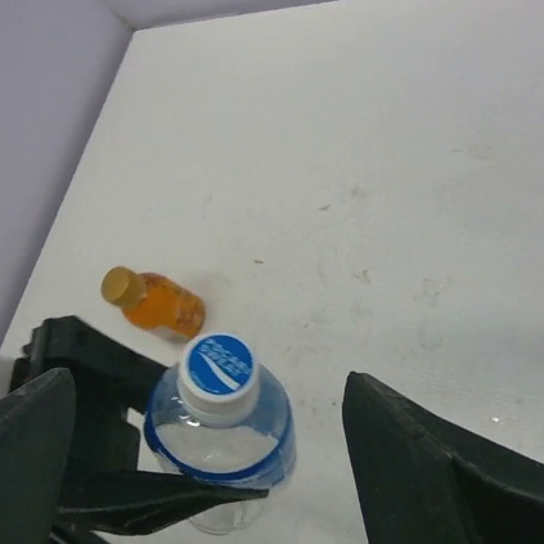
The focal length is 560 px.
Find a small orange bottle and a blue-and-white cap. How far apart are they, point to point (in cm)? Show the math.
Small orange bottle: pixel (160, 305), depth ~ 58.7 cm
Blue-and-white cap: pixel (220, 367), depth ~ 20.3 cm
Difference across the image ~ 6.6 cm
Depth difference = 58.7 - 20.3 = 38.4 cm
Distance = sqrt(difference across the image**2 + depth difference**2) = sqrt(6.6**2 + 38.4**2) = 39.0 cm
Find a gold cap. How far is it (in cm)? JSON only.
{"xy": [121, 283], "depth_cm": 56.5}
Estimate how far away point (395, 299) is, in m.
0.53
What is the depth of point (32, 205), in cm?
86.2
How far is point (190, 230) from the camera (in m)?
0.70
